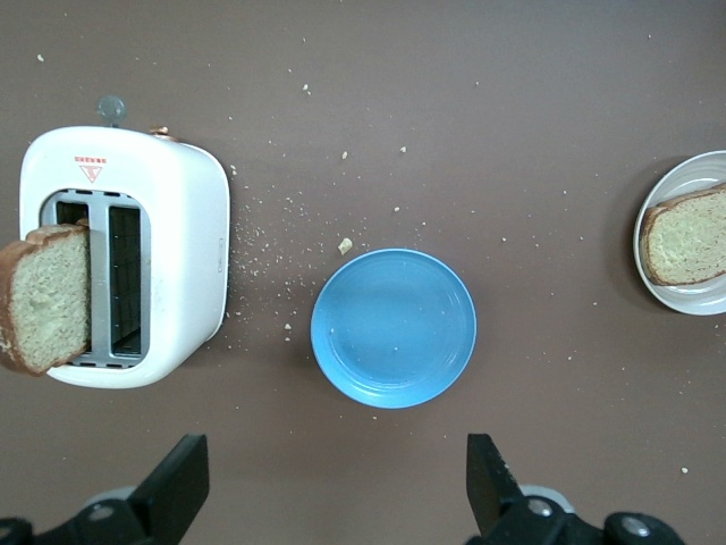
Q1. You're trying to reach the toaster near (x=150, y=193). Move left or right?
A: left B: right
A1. A

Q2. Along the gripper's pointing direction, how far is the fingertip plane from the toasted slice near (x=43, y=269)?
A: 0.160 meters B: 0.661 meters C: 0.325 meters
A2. A

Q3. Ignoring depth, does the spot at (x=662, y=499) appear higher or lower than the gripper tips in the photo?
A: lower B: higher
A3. A

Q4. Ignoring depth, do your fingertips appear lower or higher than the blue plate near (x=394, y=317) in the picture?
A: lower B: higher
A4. A

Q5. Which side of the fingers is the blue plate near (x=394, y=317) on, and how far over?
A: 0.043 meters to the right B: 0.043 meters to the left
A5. A

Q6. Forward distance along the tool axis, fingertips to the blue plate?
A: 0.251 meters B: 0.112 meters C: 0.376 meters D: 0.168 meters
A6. C

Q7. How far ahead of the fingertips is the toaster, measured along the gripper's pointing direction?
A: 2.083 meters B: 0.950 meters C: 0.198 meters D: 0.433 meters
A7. C

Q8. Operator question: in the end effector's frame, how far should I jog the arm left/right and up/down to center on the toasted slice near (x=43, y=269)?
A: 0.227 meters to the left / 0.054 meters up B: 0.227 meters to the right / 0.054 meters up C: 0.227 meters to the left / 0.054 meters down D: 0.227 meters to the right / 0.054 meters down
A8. A

